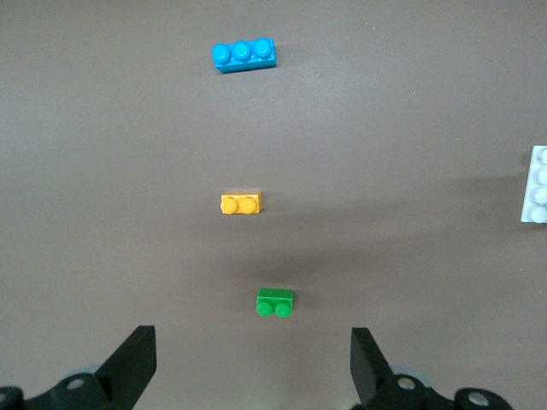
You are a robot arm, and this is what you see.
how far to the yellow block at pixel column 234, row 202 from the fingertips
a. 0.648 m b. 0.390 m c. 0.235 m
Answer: b
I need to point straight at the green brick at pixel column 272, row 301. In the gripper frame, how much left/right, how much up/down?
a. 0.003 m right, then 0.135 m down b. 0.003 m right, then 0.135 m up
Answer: a
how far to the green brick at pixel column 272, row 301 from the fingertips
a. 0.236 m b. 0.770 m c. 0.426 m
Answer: c
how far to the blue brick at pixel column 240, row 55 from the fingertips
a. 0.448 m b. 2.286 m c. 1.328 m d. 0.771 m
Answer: a
